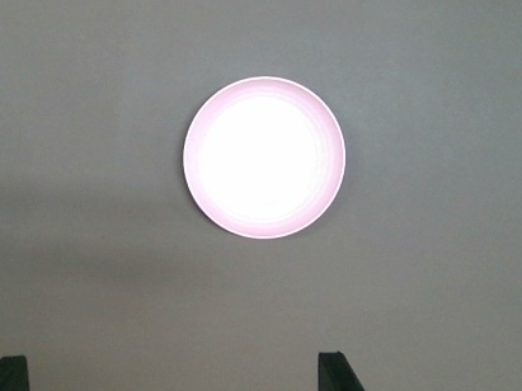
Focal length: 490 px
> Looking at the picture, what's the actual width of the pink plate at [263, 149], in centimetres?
19.7 centimetres.
